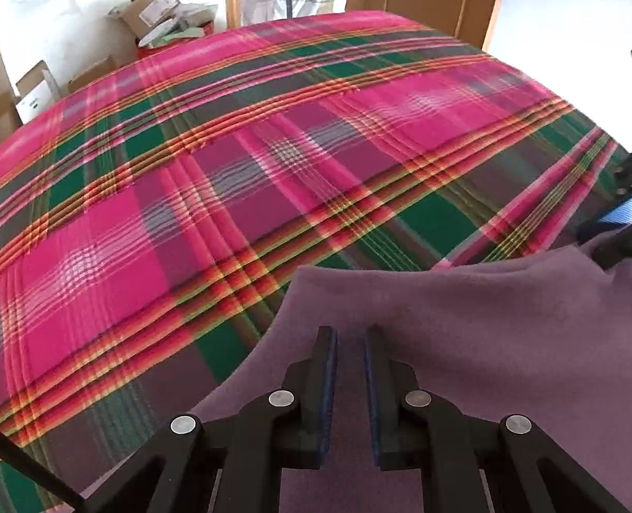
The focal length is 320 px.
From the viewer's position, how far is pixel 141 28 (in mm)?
802

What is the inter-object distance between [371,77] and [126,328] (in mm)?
299

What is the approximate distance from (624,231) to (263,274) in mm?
208

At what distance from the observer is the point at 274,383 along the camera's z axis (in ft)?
0.39

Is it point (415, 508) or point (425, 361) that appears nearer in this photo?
point (415, 508)

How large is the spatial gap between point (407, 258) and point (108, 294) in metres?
0.17

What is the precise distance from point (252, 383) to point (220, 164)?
0.15 metres

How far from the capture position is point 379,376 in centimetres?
8.8

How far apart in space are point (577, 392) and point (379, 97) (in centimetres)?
26.8

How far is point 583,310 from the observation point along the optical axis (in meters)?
0.12

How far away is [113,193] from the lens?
0.20 metres

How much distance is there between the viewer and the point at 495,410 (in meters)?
0.11

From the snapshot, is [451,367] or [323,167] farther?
[323,167]

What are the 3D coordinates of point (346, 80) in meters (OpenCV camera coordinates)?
(0.025, -0.171, 0.279)

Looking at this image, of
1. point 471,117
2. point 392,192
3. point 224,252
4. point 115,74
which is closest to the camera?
point 224,252

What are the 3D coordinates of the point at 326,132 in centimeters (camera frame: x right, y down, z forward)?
(0.6, -9.1, 22.5)

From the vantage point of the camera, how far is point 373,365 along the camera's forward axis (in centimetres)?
9.4

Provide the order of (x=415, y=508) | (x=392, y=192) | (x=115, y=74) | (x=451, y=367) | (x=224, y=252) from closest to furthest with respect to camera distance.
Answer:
(x=415, y=508) → (x=451, y=367) → (x=224, y=252) → (x=392, y=192) → (x=115, y=74)

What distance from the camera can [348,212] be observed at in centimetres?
18.1

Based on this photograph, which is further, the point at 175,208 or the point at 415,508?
the point at 175,208

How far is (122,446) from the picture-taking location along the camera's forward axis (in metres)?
0.11

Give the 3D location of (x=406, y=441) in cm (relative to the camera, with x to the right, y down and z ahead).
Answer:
(2.0, 4.4, 6.5)

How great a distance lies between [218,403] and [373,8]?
76.48 inches
